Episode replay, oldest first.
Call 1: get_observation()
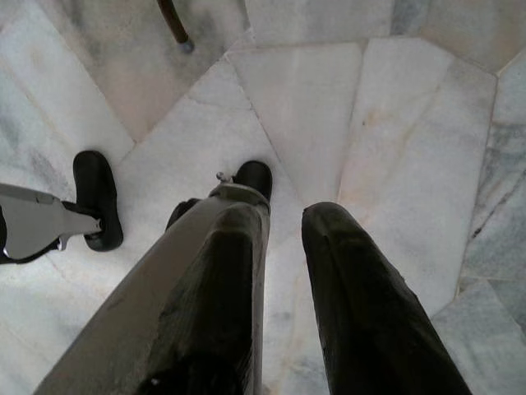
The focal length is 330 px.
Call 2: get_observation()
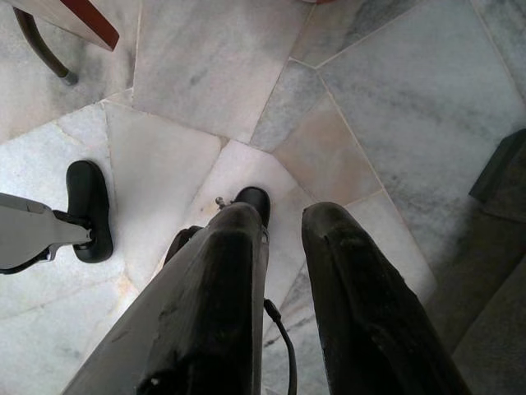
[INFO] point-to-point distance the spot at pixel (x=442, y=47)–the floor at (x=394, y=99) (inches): 4.9
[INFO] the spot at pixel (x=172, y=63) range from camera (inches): 24.2
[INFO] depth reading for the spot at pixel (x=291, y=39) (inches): 23.8
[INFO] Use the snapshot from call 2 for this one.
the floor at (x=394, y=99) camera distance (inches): 24.2
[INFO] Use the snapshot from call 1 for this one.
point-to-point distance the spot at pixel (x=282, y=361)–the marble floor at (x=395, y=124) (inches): 20.9
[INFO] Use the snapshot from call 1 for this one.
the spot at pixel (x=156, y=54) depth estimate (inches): 23.5
